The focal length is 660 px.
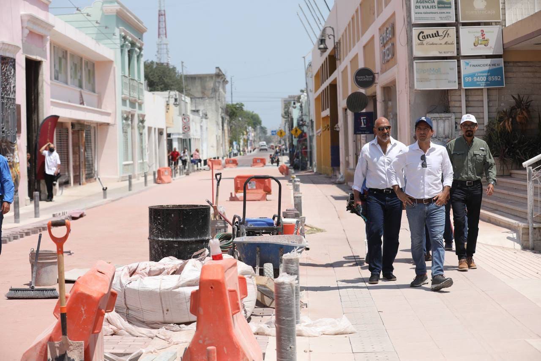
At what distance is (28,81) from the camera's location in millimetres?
22953

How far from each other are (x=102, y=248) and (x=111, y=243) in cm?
60

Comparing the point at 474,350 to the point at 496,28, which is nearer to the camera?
the point at 474,350

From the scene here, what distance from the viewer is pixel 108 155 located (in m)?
35.5

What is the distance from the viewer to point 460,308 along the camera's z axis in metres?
6.69

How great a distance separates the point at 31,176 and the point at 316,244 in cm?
1375

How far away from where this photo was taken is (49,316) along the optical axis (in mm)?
6898

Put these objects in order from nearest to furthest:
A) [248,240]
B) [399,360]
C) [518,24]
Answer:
1. [399,360]
2. [248,240]
3. [518,24]

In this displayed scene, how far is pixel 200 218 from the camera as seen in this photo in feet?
26.6

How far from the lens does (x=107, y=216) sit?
1773 centimetres

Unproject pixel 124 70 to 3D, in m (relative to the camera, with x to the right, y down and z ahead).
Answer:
(-8.31, -6.26, 37.56)

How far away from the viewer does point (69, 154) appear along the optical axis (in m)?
29.5

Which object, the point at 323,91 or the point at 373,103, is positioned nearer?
the point at 373,103

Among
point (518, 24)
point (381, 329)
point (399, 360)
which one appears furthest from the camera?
point (518, 24)

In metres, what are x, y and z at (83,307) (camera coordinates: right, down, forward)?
(-1.29, 0.87, 4.54)

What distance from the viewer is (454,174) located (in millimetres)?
8586

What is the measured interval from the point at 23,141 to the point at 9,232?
7.35m

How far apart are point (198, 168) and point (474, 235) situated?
43.7 metres

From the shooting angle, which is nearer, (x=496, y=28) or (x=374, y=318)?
(x=374, y=318)

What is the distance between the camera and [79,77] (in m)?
31.8

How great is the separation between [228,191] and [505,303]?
19189 mm

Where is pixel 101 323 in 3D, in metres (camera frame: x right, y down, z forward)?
(-1.21, 1.02, 4.71)

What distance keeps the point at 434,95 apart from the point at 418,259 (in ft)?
33.6
